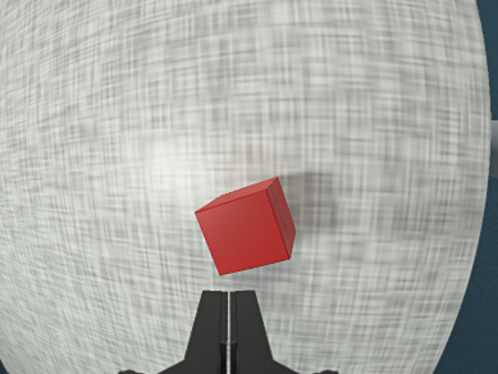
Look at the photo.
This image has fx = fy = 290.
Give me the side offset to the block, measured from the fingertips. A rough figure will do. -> From here, 1cm to the right.
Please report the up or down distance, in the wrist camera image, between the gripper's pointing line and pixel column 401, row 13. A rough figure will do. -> Offset is 16cm up.
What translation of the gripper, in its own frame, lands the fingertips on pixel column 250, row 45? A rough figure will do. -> Estimate: 2cm to the right, 13cm up and 12cm forward.
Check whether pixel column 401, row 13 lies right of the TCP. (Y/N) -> Y
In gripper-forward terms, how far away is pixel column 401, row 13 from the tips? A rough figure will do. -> 8cm in the pointing direction.
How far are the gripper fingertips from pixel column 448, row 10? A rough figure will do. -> roughly 25cm
